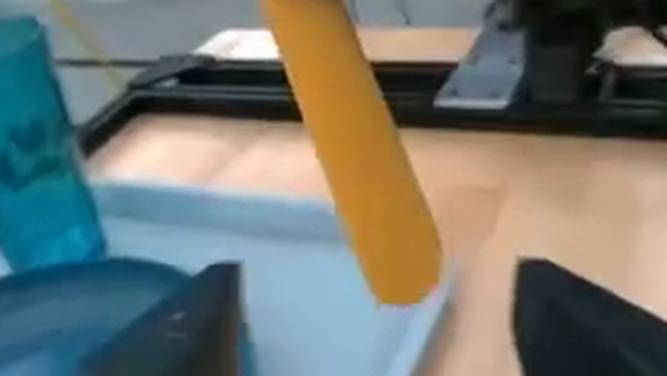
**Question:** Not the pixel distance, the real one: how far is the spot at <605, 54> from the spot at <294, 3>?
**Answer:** About 49.5 centimeters

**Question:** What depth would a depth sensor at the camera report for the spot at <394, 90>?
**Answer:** About 61.2 centimeters

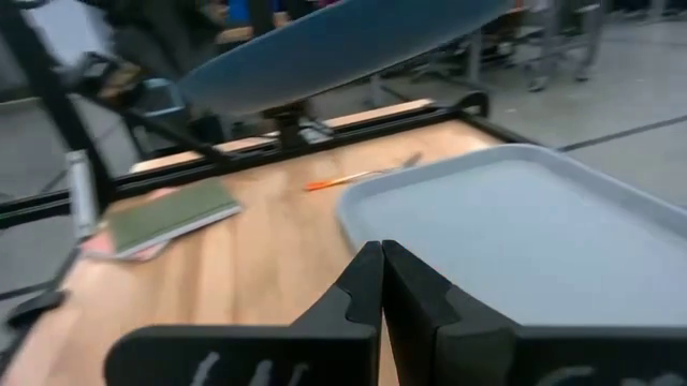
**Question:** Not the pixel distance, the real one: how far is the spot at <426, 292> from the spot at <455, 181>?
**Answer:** About 47.3 centimeters

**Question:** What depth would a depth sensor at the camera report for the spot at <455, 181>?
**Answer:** About 51.8 centimeters

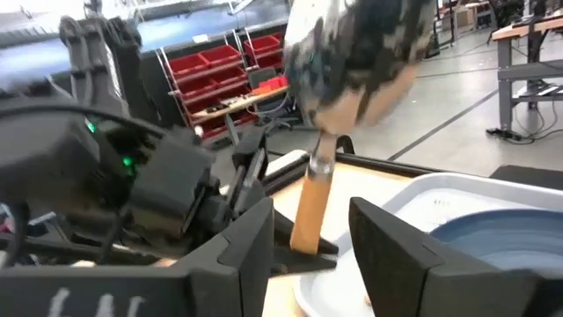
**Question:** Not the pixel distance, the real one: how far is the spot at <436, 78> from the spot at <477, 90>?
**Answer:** About 114.2 centimeters

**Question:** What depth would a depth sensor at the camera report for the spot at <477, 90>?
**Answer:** About 339.9 centimeters

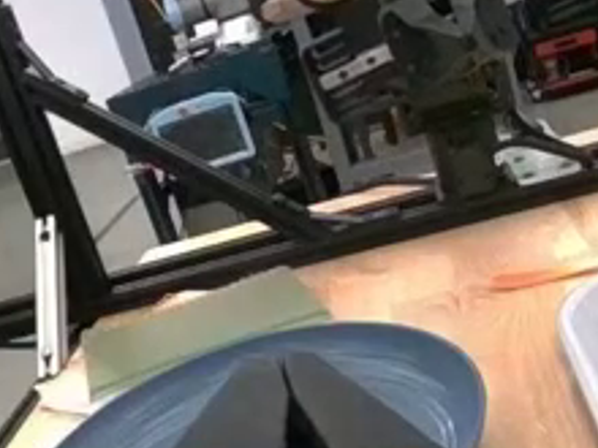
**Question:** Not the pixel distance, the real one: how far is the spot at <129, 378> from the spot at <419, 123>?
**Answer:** About 31.6 centimeters

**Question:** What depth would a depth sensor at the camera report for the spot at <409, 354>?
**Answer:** About 47.6 centimeters

